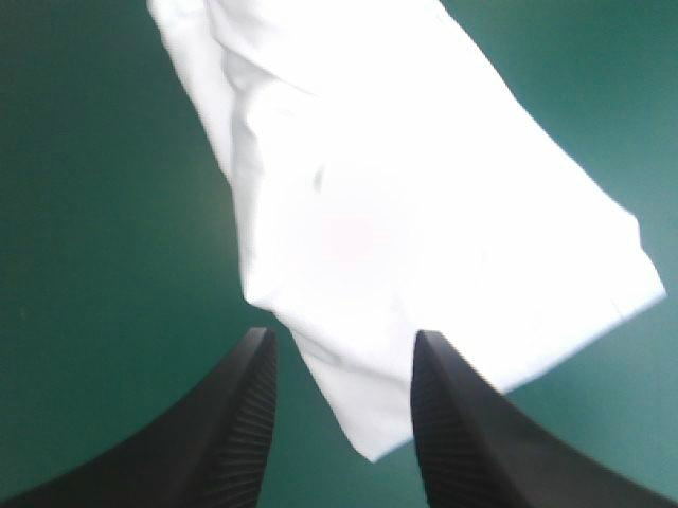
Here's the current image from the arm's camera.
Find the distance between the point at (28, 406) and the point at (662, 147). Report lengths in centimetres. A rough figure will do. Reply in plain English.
distance from the point at (28, 406) to the point at (662, 147) is roughly 39 cm
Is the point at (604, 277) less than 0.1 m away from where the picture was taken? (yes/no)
no
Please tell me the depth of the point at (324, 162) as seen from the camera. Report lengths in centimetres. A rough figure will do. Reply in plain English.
The range from the camera to the point at (324, 162) is 27 cm.
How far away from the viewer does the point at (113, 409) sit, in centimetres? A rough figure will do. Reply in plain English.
In camera coordinates, the point at (113, 409) has a depth of 31 cm.
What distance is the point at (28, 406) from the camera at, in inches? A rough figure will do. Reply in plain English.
The distance from the camera to the point at (28, 406) is 13 in.
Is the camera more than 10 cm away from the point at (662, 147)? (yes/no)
yes
